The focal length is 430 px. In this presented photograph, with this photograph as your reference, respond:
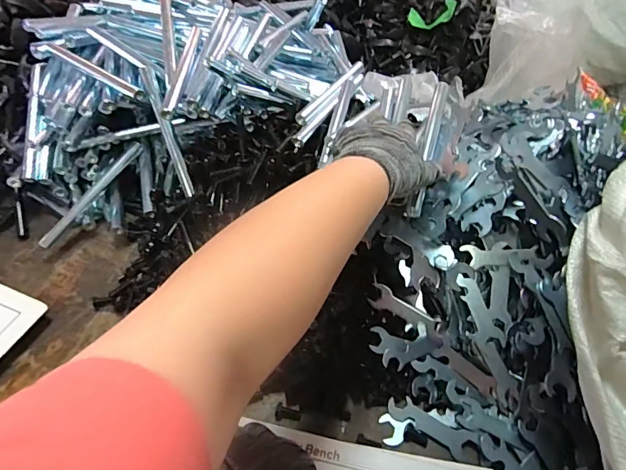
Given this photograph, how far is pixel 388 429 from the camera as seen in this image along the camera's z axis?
43.8cm

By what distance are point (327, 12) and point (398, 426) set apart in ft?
2.288

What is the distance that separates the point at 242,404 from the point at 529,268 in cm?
33.0

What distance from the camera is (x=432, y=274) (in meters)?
0.448

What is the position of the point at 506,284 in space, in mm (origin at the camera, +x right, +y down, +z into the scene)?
(206, 53, 436)

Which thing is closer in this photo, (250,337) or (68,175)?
(250,337)

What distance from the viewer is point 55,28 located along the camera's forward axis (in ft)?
2.083

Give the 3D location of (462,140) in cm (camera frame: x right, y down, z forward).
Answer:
(16.4, -10.4, 45.1)

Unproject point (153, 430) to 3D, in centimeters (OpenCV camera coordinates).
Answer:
(-5.8, 7.2, 17.0)

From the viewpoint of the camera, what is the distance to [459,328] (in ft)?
1.479

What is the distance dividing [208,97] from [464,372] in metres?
0.432

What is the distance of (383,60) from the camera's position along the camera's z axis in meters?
0.769

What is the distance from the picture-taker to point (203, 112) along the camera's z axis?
513 mm

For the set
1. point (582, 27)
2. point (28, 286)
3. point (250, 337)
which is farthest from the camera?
point (28, 286)

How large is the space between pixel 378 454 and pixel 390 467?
1.6 cm

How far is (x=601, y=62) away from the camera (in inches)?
24.89

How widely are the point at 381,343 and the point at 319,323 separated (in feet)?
0.228

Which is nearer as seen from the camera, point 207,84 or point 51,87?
point 207,84

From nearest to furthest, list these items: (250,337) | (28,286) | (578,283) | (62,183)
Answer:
(250,337)
(578,283)
(28,286)
(62,183)

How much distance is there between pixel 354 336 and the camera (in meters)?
0.466

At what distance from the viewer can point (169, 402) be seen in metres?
0.181

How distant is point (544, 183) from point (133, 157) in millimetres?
532

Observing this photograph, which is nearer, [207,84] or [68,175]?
[207,84]
